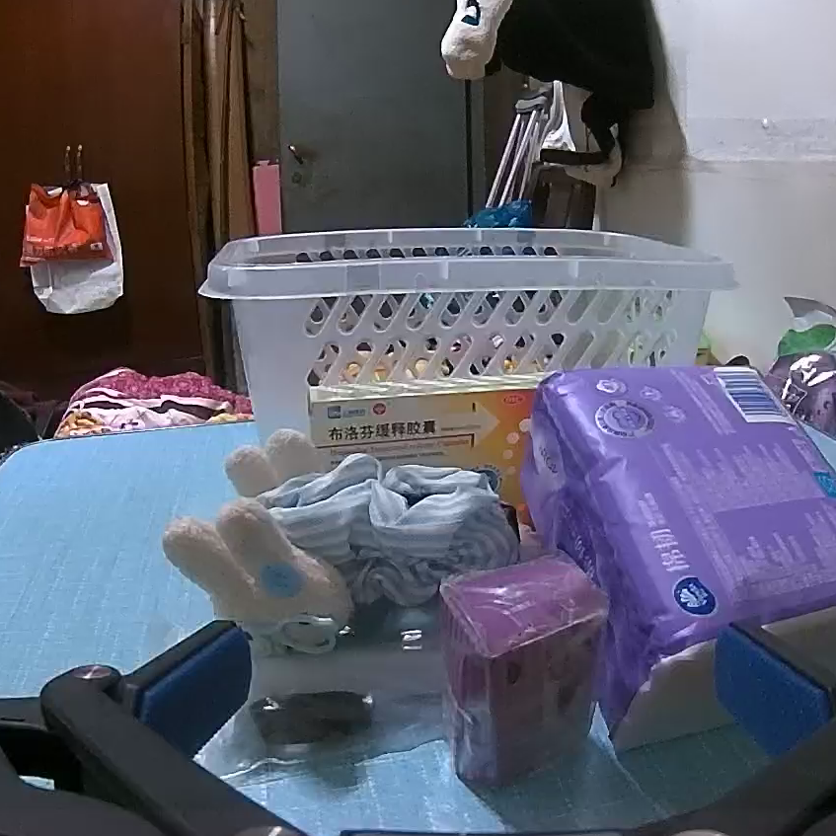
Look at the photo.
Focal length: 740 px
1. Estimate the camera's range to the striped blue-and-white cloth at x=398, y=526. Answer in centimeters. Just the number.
24.0
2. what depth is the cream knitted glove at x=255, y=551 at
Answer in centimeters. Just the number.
22.6
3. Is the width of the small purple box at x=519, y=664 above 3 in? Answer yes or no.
no
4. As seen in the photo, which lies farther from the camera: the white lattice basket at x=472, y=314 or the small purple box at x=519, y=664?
white lattice basket
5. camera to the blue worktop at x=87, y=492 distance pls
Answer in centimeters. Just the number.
39.3
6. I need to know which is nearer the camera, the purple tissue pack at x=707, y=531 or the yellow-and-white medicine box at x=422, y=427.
purple tissue pack
